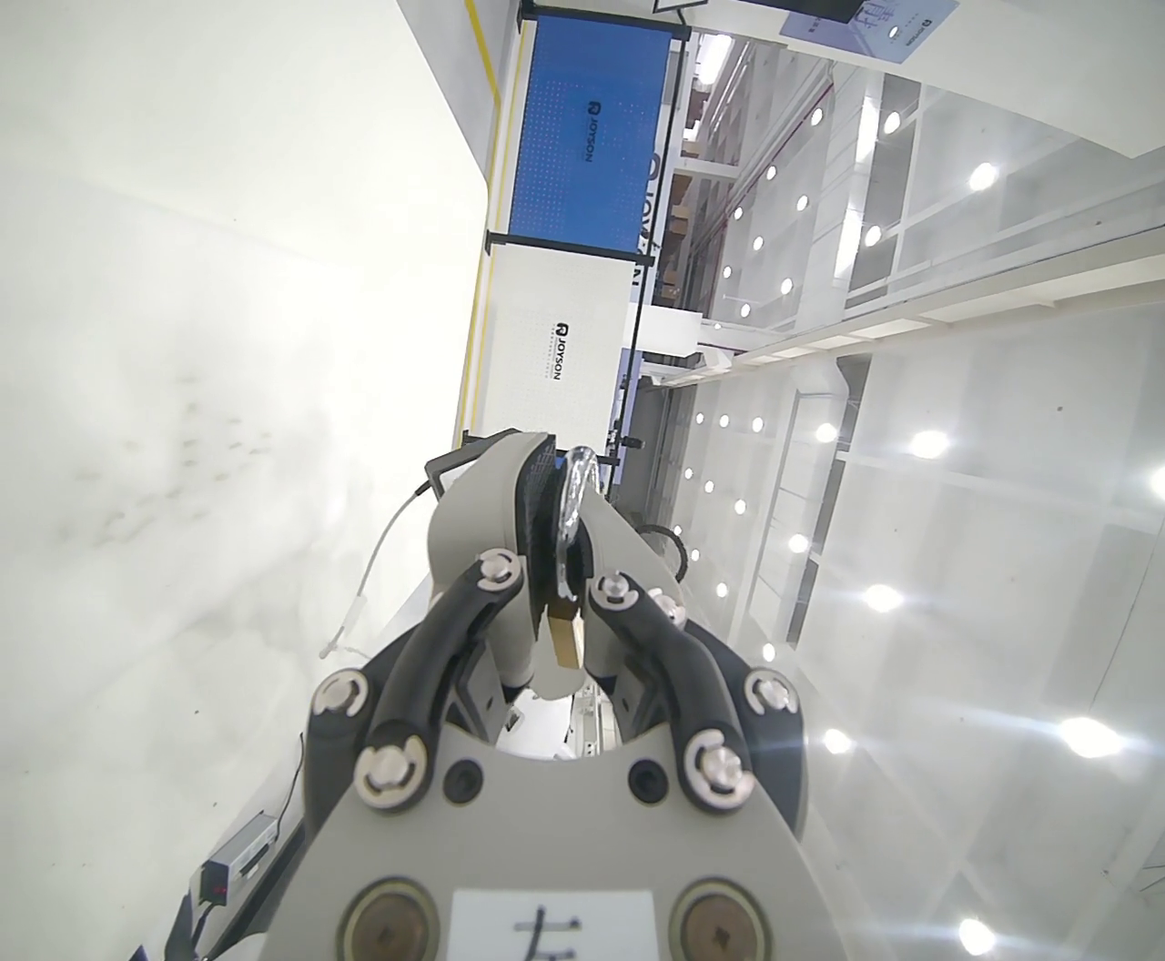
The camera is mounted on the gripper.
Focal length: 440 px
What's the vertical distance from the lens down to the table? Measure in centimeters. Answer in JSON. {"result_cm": 17.8}
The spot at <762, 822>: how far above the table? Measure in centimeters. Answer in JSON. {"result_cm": 21.3}
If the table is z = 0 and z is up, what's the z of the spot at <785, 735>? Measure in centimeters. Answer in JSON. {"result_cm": 22.1}
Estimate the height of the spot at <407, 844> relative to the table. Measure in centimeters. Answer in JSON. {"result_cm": 16.8}
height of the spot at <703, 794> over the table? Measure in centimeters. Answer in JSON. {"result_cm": 20.5}
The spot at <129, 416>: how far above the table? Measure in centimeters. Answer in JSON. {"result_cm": 0.0}
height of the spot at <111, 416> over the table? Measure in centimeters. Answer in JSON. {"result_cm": 0.0}
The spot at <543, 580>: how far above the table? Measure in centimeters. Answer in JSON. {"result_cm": 17.8}
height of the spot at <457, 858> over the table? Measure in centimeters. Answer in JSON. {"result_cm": 17.5}
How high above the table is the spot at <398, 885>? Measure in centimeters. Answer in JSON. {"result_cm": 16.9}
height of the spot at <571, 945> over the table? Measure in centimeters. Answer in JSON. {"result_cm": 18.9}
